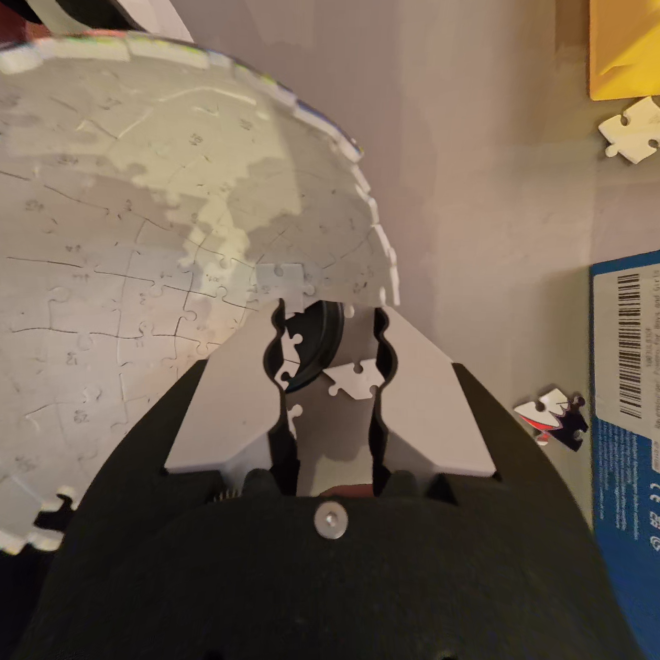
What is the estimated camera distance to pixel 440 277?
156 millimetres

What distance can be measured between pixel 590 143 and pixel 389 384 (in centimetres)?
17.9

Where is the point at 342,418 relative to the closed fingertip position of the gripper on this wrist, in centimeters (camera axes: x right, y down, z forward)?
(0.7, 6.7, 1.0)

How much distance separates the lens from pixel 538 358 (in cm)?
15.4

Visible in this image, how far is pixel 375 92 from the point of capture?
0.501 feet

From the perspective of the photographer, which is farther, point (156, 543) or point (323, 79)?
point (323, 79)

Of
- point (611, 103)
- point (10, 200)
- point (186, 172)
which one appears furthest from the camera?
point (611, 103)

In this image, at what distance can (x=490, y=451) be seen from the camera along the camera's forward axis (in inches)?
2.57

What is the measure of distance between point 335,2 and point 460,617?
0.25 m

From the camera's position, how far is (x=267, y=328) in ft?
0.35

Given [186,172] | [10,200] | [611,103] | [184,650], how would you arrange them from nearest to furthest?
[184,650] < [10,200] < [186,172] < [611,103]

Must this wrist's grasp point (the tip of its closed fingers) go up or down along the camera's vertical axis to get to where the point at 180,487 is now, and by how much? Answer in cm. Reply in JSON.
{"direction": "down", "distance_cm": 4.8}

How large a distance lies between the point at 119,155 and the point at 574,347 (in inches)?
8.80

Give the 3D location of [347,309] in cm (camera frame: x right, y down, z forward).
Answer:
(0.9, -1.1, 15.3)

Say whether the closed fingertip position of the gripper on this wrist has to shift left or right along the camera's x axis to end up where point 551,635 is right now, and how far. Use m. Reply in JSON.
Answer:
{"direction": "right", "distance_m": 0.030}

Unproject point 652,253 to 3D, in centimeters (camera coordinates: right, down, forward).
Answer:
(13.8, -3.3, 11.9)

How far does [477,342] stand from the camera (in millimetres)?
156

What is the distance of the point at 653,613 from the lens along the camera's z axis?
4.93 inches

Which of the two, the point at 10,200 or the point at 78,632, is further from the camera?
the point at 10,200

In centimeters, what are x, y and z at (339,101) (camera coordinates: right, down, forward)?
(0.5, -12.7, 15.4)

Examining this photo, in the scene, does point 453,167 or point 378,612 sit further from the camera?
point 453,167

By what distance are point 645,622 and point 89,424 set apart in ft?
0.85

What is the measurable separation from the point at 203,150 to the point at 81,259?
0.194ft

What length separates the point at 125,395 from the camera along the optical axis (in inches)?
4.40

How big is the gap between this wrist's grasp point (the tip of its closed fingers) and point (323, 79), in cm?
12.5

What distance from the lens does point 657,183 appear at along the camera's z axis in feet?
0.48

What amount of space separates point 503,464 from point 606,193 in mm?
173
